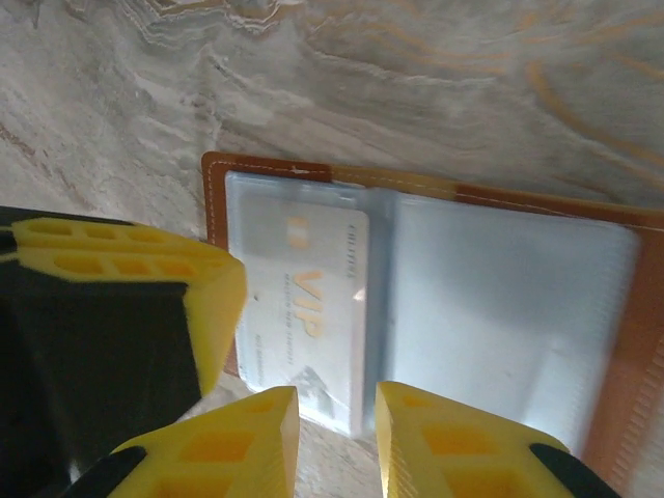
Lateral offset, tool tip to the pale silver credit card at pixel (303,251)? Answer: It's 11 mm to the left.
